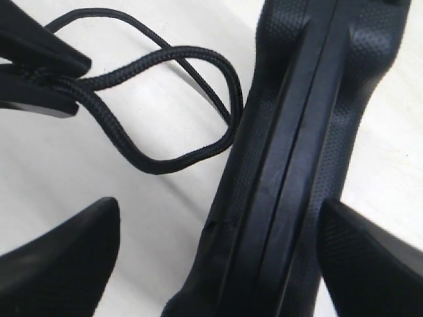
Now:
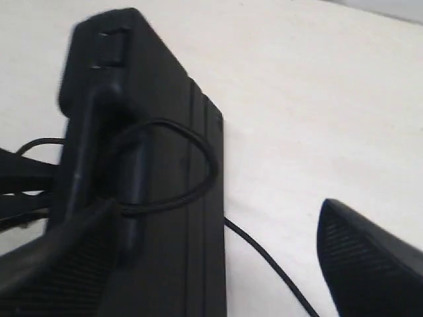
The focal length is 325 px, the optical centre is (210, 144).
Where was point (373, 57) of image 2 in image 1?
out of view
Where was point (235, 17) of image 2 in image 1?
out of view
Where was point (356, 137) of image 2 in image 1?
out of view
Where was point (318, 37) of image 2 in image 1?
out of view
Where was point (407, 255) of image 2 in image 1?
on the gripper
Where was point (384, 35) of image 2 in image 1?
out of view
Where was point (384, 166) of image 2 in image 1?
out of view
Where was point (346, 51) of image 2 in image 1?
out of view
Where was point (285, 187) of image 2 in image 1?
[371, 206]
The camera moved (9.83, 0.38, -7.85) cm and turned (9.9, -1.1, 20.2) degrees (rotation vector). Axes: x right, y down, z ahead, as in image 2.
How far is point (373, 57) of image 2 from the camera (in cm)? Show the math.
Same point in image 1: out of view, so can't triangulate
Depth ~ 44.6 cm
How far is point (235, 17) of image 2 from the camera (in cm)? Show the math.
Same point in image 1: out of view, so can't triangulate
Depth ~ 47.8 cm
